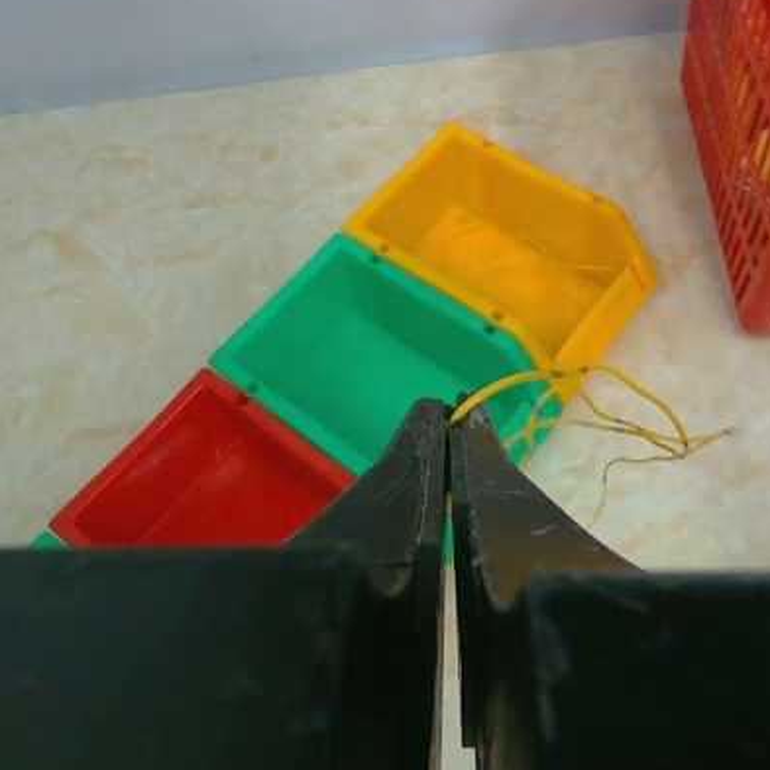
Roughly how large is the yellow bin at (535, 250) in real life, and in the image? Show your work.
Actual size ≈ 18.2 cm
Edges: (407, 167), (628, 320)
Apparent size = √((628 − 407)² + (320 − 167)²) = 269 px
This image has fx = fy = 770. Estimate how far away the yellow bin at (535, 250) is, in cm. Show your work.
Depth = focal length × actual size ÷ apparent size = 770 × 18.2 ÷ 269 = 52.1 cm
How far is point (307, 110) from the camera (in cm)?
67.0
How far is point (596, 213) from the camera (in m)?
0.51
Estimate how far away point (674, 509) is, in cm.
47.8
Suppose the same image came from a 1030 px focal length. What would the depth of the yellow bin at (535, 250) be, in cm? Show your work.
Depth = focal length × actual size ÷ apparent size = 1030 × 18.2 ÷ 269 = 69.7 cm
